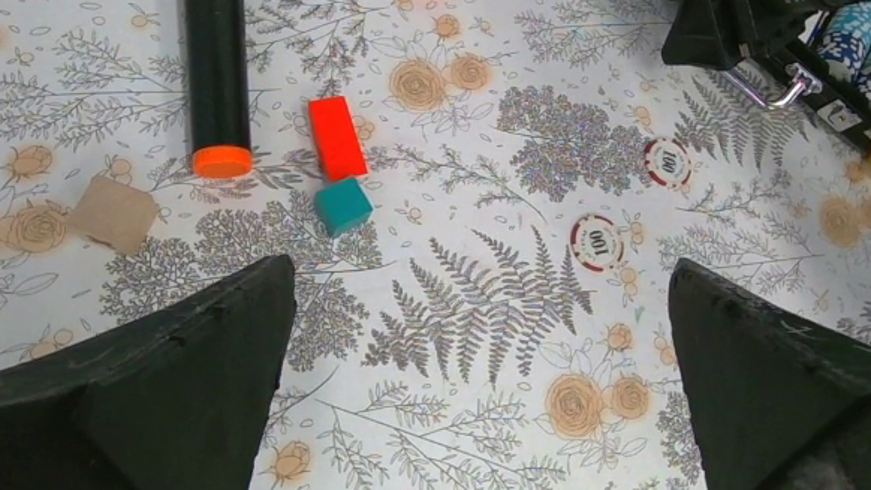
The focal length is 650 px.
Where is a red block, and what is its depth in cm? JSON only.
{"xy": [340, 152], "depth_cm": 39.9}
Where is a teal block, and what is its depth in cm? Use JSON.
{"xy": [344, 209], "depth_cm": 38.1}
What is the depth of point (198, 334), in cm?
10.0
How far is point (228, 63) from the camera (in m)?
0.381
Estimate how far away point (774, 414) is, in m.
0.093
